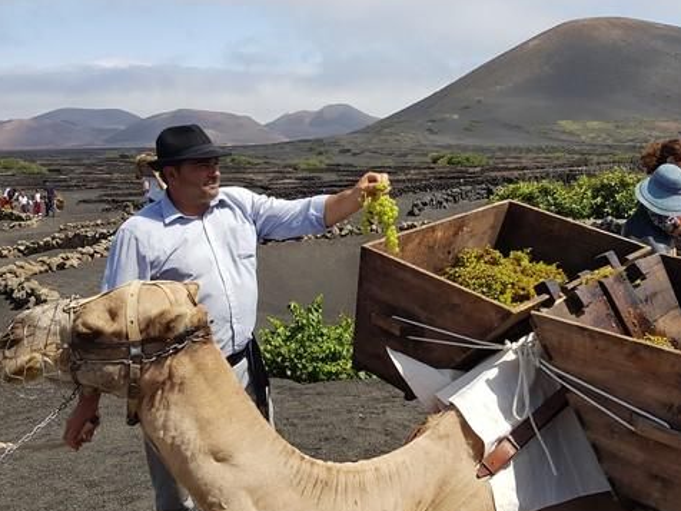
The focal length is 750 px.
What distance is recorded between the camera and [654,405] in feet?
10.9

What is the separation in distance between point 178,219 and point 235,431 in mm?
1396

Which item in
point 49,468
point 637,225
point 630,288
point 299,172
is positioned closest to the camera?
point 630,288

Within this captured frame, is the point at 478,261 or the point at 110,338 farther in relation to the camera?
the point at 478,261

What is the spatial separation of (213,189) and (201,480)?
1642mm

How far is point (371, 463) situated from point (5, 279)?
15.4m

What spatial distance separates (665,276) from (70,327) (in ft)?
12.0

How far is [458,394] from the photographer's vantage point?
3.72 meters

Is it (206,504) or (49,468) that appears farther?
(49,468)

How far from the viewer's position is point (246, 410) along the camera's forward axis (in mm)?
3222

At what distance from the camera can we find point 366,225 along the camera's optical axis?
14.4 feet

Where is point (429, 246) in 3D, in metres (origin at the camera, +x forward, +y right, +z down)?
(5.03, 0.60, -0.06)

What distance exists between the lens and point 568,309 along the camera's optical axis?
4.06 m

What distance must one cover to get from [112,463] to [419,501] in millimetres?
4920

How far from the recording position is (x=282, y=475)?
10.7 feet

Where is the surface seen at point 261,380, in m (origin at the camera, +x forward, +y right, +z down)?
(4.59, -0.48, 0.76)

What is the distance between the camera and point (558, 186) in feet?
76.3

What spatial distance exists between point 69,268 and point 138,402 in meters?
17.4

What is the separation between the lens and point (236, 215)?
440cm

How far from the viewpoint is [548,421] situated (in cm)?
369

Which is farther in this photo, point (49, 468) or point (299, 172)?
point (299, 172)

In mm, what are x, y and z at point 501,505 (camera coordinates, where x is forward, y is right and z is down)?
(3472, 751, 1168)

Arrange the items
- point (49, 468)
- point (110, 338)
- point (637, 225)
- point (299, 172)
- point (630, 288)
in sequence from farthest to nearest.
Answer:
point (299, 172) → point (49, 468) → point (637, 225) → point (630, 288) → point (110, 338)
